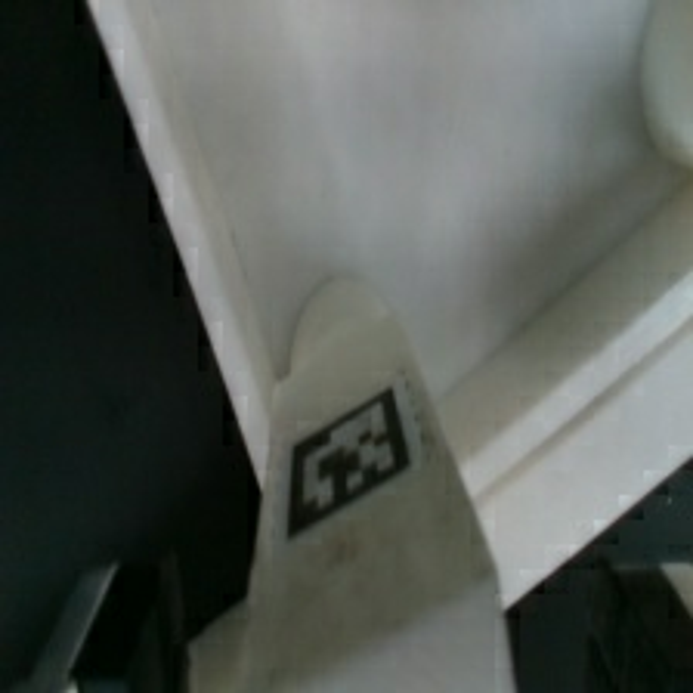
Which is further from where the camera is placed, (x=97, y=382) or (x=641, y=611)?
(x=97, y=382)

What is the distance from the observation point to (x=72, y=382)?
0.473ft

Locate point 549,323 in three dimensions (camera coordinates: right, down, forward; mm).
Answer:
(59, -3, 147)

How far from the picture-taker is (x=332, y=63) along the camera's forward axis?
13.4 centimetres

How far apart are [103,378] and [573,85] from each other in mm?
146

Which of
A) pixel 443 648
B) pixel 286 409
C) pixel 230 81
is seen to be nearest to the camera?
pixel 443 648

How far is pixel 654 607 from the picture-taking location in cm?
7.2

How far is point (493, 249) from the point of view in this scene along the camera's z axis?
14.8 cm

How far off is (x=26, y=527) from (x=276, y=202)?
97 millimetres

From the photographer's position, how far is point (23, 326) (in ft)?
0.459

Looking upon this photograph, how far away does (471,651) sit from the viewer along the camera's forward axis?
6.0cm

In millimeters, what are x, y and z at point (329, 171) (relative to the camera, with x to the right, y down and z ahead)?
(-6, -27, 139)

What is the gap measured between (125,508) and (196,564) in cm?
2.4

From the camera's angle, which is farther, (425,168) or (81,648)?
(425,168)

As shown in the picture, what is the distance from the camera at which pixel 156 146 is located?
110 mm

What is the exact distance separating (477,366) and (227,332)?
0.078 meters

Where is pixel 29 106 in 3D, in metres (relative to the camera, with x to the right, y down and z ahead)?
(-0.086, -0.035, 0.130)

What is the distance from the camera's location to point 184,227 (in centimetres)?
11.4

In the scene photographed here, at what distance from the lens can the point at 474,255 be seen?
147 mm

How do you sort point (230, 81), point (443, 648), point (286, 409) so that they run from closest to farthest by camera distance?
point (443, 648) → point (286, 409) → point (230, 81)

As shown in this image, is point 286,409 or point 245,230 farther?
point 245,230

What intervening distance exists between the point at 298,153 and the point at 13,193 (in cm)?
7.8
